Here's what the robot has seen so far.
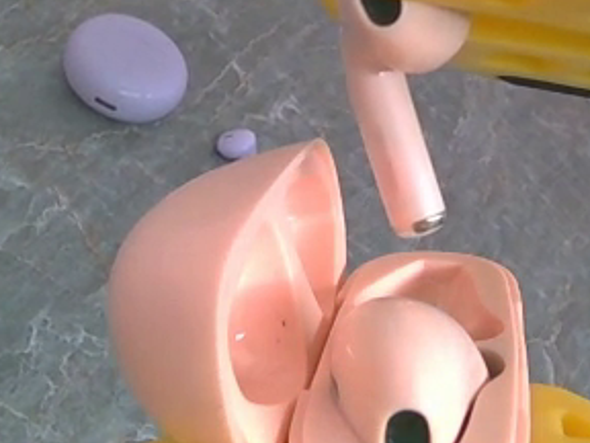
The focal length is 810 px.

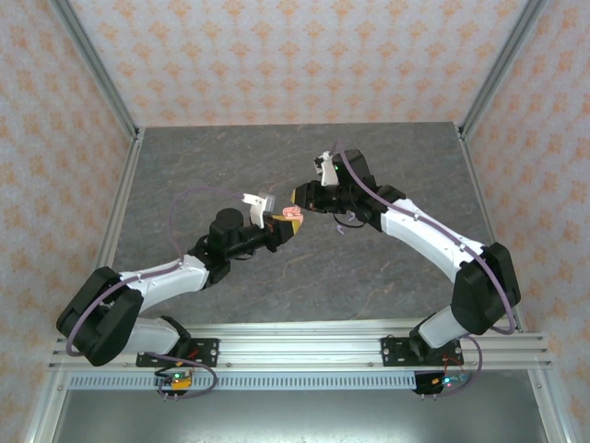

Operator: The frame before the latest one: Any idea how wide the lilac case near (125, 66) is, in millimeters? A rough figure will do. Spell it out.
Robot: Forty-nine millimetres
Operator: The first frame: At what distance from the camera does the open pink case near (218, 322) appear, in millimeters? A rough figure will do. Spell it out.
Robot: Sixty millimetres
